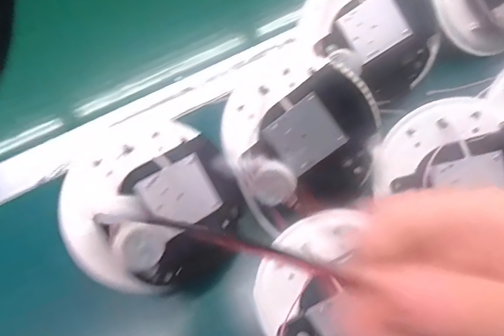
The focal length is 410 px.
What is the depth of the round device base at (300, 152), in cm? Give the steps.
Endpoints: (265, 56), (337, 207)
True span ≈ 13.0 cm
Apparent span = √((337 − 265)² + (207 − 56)²) = 167 px
Distance from the camera = focal length × true span ÷ apparent span = 410 × 13.0 ÷ 167 = 31.9 cm
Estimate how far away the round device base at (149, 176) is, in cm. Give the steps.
Endpoints: (58, 203), (244, 203)
True span ≈ 13.7 cm
Apparent span = 244 − 58 = 186 px
Distance from the camera = focal length × true span ÷ apparent span = 410 × 13.7 ÷ 186 = 30.2 cm
